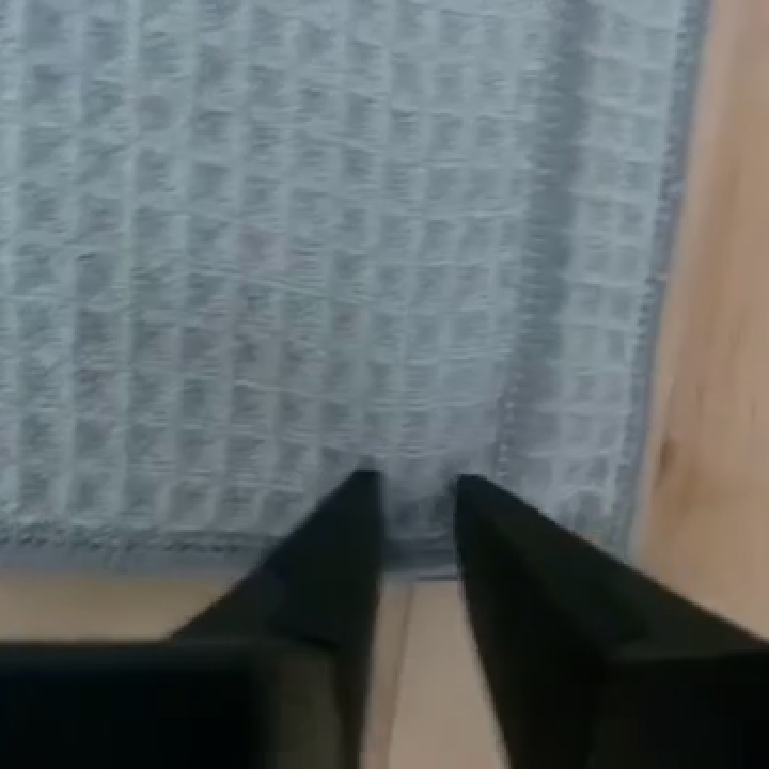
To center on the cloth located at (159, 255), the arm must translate left.
